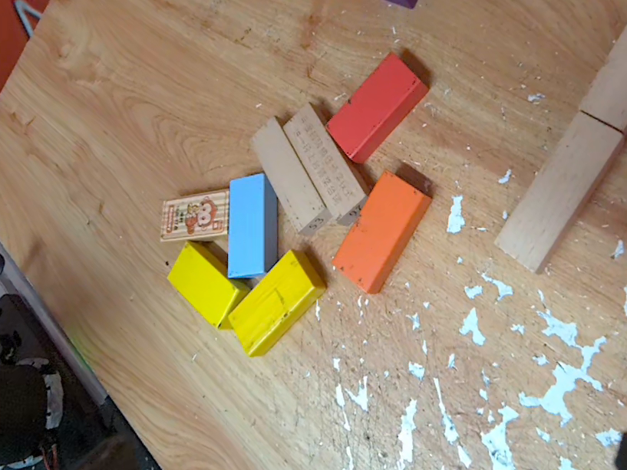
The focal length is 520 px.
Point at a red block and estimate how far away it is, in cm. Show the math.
Position in the image: (391, 91)
Endpoints: (340, 147), (411, 70)
Apparent size = √((411 - 340)² + (147 - 70)²) = 105 px
Actual size ≈ 6.0 cm
Depth = focal length × actual size / apparent size = 520 × 6.0 / 105 = 29.7 cm
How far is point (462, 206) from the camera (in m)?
0.28
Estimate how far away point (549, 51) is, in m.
0.28
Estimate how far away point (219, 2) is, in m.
0.41
